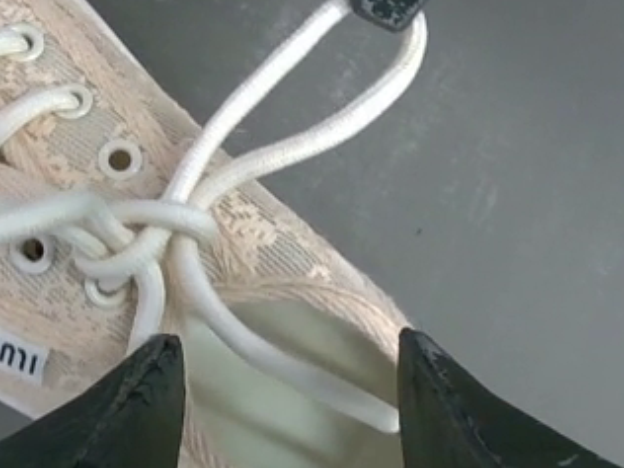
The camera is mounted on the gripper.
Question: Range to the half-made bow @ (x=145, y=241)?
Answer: 5.6 in

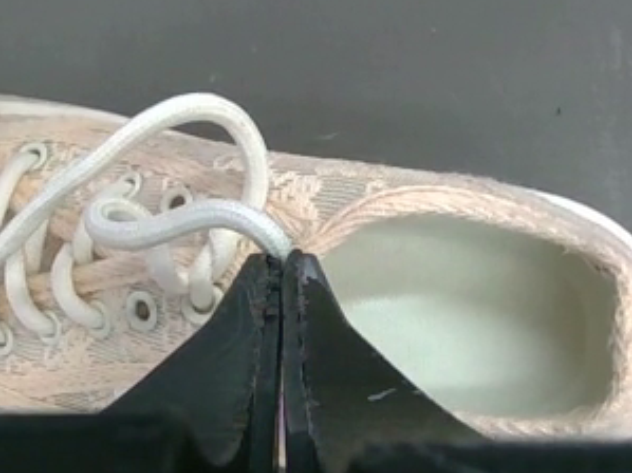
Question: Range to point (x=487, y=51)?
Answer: 9.8 in

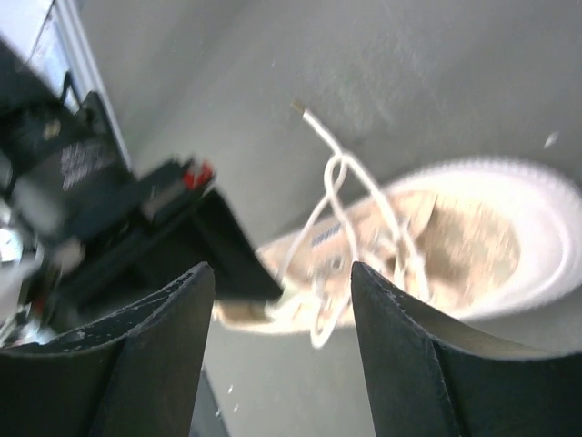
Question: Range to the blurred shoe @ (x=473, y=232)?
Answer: 8.1 in

